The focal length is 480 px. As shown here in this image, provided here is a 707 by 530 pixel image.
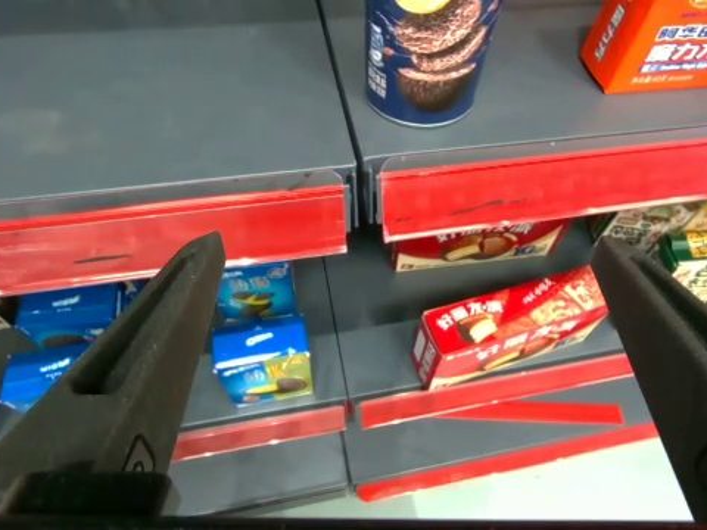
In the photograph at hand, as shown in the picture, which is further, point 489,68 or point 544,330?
point 544,330

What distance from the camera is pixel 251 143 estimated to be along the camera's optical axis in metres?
0.278

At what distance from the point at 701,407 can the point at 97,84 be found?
332mm

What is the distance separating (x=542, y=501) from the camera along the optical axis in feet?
3.346

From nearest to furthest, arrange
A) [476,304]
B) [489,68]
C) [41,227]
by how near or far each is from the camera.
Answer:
[41,227] < [489,68] < [476,304]

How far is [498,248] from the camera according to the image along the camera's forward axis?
72.0 cm

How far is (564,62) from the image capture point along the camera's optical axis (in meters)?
0.328

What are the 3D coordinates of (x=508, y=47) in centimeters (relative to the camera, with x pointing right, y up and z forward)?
(11.2, 15.6, 33.8)

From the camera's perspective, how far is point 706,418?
0.077 meters

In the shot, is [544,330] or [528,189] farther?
[544,330]

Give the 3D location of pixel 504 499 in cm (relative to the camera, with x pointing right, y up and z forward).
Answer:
(32.5, -50.6, 101.5)

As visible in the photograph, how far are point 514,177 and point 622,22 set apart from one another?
0.369 ft

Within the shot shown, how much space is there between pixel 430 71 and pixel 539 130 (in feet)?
0.260

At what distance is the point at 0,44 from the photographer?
1.017 ft

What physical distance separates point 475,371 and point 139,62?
0.501m

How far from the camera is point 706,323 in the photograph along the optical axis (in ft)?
0.283

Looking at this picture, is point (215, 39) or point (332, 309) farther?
point (332, 309)

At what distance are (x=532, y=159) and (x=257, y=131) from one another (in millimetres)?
168

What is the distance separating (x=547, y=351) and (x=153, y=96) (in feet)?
1.870

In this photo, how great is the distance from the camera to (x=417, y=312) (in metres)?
0.693

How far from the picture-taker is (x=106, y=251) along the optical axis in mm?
265

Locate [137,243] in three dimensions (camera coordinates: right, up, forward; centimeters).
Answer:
(-11.6, 1.2, 26.6)

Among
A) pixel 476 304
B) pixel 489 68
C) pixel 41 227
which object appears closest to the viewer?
pixel 41 227
